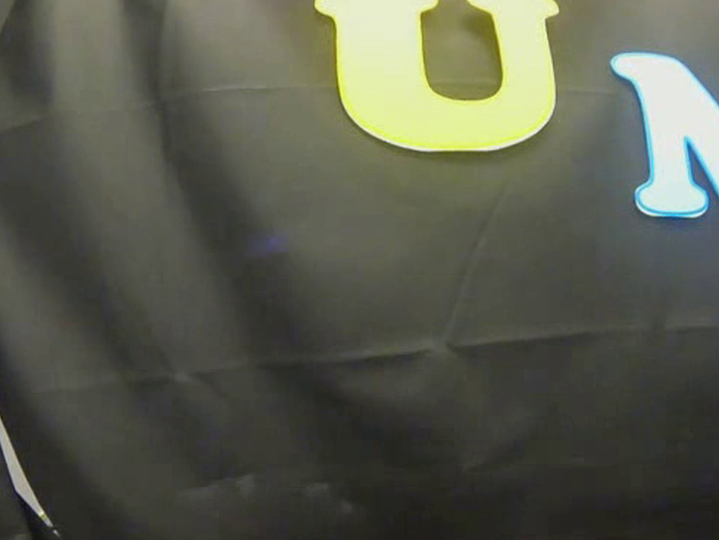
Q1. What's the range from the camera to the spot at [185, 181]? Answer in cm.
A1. 55.1 cm from the camera.

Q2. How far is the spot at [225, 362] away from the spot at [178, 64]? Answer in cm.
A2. Around 44.9 cm.

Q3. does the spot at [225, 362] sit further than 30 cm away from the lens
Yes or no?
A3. yes

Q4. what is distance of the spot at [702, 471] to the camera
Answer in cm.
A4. I'd say 56.5 cm.

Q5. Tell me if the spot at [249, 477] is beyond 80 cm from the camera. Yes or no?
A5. no

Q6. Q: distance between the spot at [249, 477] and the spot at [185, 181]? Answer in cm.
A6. Somewhere around 43.5 cm.

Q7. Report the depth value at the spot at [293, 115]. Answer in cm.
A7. Looks like 57.4 cm.

